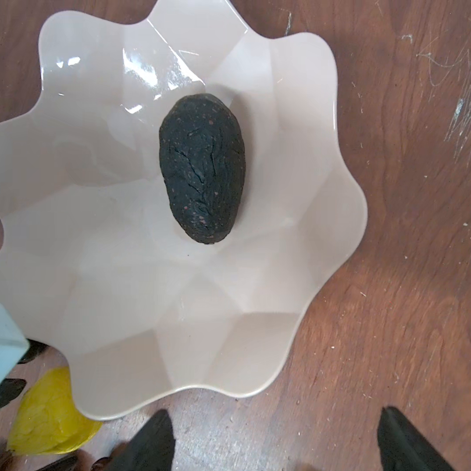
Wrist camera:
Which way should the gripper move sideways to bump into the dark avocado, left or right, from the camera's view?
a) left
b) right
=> a
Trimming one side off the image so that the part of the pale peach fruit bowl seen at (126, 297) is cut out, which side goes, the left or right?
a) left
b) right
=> a
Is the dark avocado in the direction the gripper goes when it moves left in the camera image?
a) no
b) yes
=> b
